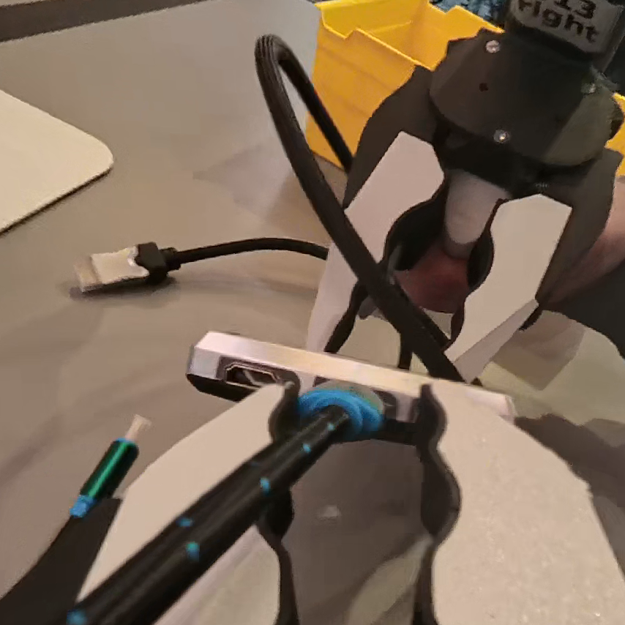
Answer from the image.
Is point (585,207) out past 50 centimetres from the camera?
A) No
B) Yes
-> A) No
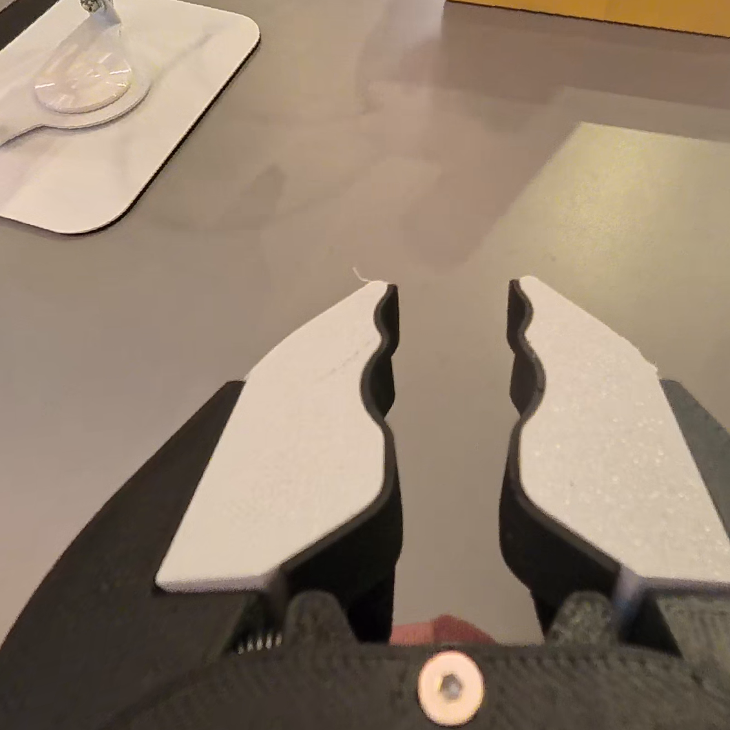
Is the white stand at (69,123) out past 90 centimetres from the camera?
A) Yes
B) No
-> B) No
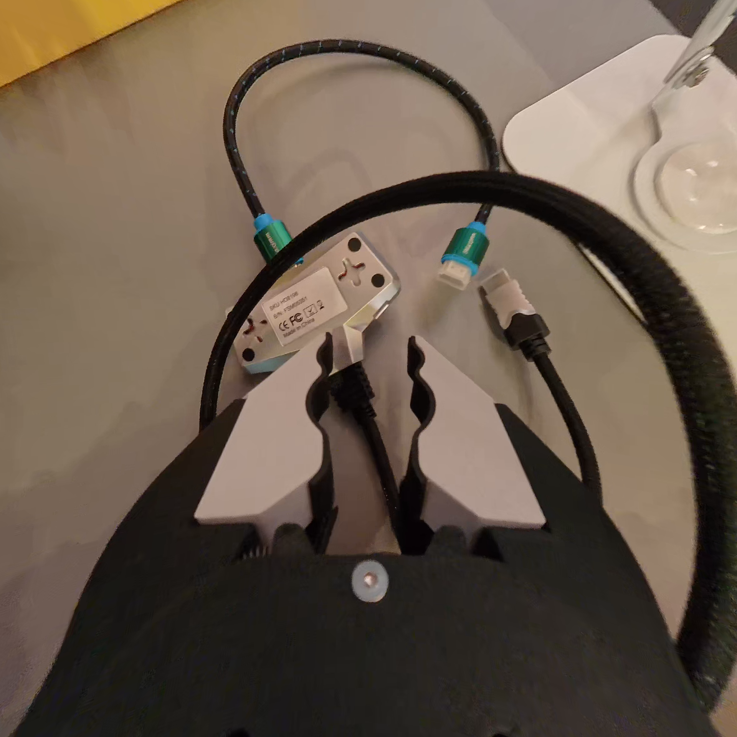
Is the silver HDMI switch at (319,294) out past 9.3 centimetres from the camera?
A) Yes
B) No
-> A) Yes
